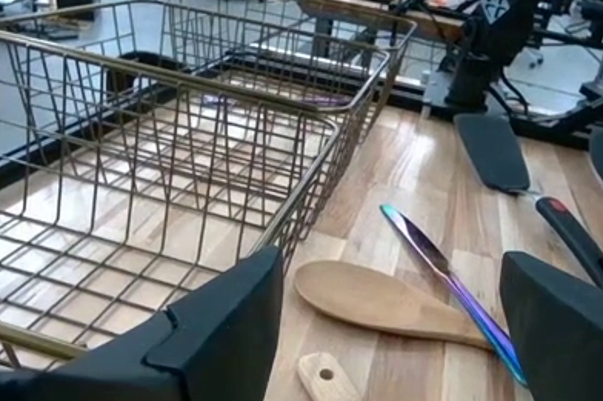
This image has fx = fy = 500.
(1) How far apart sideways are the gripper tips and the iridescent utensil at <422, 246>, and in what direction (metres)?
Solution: 0.048 m right
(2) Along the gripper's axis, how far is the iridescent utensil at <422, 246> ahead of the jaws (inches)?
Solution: 11.4 in
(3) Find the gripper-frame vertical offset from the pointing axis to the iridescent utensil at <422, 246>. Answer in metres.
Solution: 0.129 m down
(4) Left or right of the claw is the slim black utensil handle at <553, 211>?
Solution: right
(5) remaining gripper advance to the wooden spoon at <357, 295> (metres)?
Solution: 0.216 m
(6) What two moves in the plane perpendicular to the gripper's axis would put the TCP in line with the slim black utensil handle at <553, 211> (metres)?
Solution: 0.183 m right, 0.121 m down
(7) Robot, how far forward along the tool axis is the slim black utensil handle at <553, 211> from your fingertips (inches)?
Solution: 13.9 in
